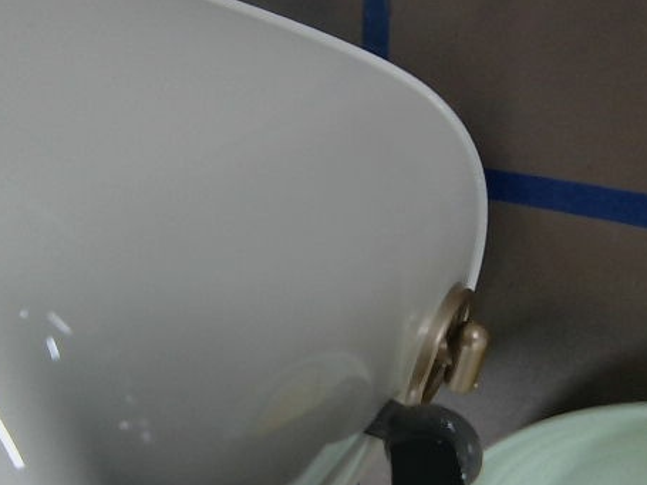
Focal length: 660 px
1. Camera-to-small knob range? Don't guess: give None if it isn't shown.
Looks like 177 mm.
